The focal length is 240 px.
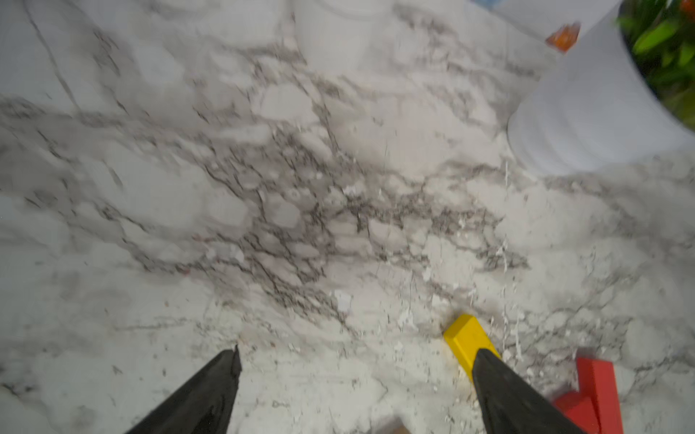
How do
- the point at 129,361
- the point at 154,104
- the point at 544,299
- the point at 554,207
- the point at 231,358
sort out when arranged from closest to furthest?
the point at 231,358 < the point at 129,361 < the point at 154,104 < the point at 544,299 < the point at 554,207

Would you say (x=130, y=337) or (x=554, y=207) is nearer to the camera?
(x=130, y=337)

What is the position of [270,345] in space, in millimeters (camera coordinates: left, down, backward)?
(59, 85, -178)

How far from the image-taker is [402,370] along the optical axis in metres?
0.201

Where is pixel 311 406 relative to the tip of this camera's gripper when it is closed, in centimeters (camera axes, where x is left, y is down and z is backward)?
(2.9, 7.5, -8.1)

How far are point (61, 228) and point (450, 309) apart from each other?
300 millimetres

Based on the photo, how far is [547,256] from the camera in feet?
0.900

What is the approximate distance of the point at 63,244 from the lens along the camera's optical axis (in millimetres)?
158

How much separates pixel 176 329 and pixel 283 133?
0.163 metres

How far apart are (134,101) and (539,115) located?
0.370 meters

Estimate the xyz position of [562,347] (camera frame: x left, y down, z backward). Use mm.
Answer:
(-221, 123, -253)

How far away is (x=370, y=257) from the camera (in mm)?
215

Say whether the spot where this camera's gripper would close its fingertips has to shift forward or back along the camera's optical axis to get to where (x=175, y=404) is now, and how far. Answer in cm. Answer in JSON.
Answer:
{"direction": "back", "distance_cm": 2.9}

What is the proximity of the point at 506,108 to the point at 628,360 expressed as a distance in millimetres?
308

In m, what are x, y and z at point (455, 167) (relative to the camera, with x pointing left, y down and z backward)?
(-0.115, -0.055, -0.266)

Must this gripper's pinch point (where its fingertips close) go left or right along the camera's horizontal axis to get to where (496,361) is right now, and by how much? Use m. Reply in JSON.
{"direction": "right", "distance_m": 0.050}

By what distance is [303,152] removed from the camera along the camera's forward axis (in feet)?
0.721

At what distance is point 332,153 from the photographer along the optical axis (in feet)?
0.747

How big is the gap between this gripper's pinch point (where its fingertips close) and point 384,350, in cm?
11.9

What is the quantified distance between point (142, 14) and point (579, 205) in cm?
50.1

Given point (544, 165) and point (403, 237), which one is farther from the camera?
point (544, 165)

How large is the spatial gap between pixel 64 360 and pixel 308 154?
204 mm

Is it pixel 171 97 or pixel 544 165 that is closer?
pixel 171 97

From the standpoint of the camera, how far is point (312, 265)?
0.200 metres

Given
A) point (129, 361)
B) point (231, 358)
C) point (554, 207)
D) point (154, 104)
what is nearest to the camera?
point (231, 358)

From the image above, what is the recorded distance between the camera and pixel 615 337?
10.93 inches

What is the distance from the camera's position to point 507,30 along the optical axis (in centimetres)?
35.0
